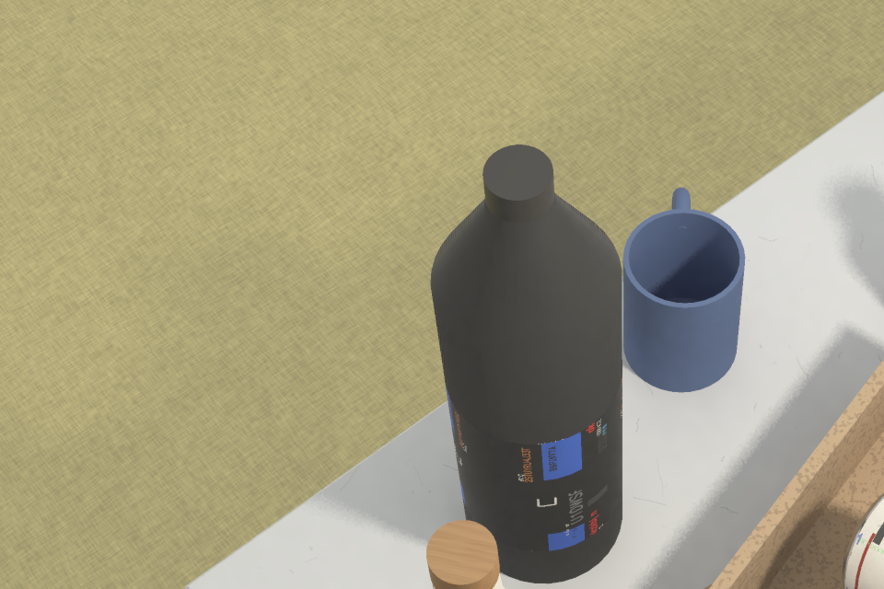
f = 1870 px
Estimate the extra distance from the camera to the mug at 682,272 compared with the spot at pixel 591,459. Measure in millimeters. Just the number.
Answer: 168
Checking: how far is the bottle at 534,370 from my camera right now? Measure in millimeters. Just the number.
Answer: 840
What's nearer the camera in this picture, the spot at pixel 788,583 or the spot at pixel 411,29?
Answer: spot at pixel 788,583
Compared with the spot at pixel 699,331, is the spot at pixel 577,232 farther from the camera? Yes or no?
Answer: No.
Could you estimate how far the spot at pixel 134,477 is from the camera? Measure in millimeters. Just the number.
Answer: 1775
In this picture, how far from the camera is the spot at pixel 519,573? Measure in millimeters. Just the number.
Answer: 1018
